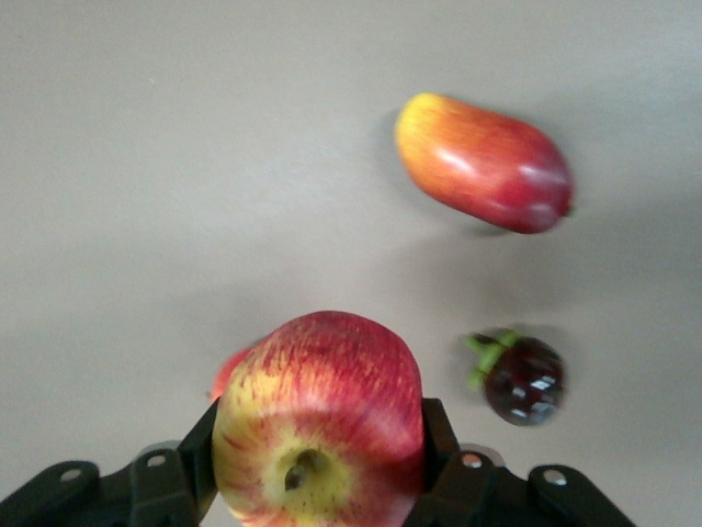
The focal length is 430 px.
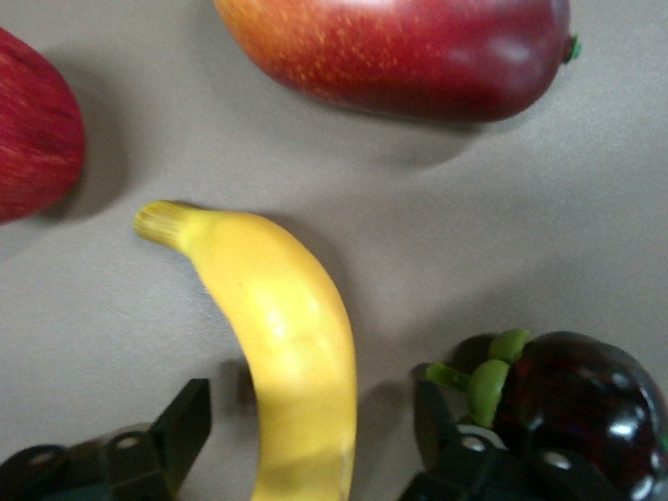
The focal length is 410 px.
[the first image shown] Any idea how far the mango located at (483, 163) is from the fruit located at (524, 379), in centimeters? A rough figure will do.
14 cm.
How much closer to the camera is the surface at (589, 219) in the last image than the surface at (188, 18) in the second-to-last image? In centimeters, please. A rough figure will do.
15 cm.
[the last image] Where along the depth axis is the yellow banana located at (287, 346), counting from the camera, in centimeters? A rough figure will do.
13 cm.
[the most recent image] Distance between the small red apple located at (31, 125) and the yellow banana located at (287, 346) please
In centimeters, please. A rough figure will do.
11 cm.
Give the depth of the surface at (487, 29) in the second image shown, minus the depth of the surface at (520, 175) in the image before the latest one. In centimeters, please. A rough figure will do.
-13 cm.
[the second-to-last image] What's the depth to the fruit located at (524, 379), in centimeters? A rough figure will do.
28 cm.
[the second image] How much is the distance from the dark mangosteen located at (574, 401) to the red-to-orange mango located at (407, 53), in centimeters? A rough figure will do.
11 cm.
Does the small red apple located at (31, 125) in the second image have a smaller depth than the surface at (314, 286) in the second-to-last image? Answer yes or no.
Yes.
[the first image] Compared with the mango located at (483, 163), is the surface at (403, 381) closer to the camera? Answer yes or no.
Yes.
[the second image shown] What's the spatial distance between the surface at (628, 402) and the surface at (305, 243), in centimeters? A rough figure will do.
12 cm.
